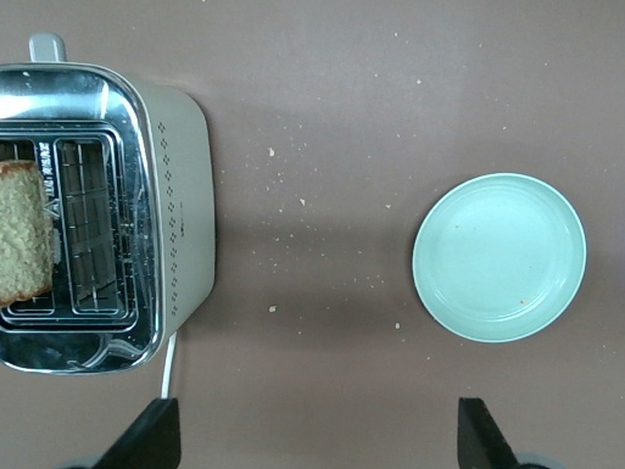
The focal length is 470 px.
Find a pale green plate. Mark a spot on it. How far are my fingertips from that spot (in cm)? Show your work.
Where the fingertips would meet: at (320, 407), depth ≈ 16.4 cm
Pale green plate: at (501, 256), depth ≈ 55.0 cm
Forward = object depth − fingertip depth = 55.0 − 16.4 = 38.6 cm
Right of the fingertips ≈ 18.7 cm
Down from the fingertips ≈ -3.1 cm
Straight-line distance = √(forward² + right² + down²) = √(38.6² + 18.7² + (-3.1)²) = 43.0 cm
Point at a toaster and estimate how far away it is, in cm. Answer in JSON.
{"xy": [189, 225], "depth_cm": 44.3}
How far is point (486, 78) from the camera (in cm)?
51.8
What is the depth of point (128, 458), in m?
0.116
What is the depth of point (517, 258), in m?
0.550
